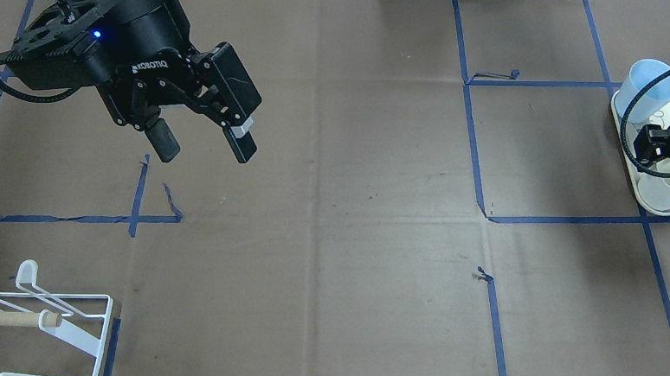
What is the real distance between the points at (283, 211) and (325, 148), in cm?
11.7
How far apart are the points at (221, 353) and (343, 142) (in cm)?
34.1
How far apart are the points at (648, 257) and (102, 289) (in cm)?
74.6
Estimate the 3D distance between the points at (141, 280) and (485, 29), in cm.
67.1
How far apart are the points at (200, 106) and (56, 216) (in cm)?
47.7
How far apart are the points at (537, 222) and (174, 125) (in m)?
0.557
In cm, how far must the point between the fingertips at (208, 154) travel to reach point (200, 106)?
7.5
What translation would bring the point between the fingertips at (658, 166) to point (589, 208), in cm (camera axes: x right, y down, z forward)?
-8.6, 6.4, 3.1
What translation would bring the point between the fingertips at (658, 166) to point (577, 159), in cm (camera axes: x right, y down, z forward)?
-8.6, -0.6, 7.8
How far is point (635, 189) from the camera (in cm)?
88.7
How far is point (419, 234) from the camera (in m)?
0.850
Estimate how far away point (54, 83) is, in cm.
41.8
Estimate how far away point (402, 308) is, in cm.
79.8
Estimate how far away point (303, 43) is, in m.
1.000
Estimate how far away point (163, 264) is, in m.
0.814
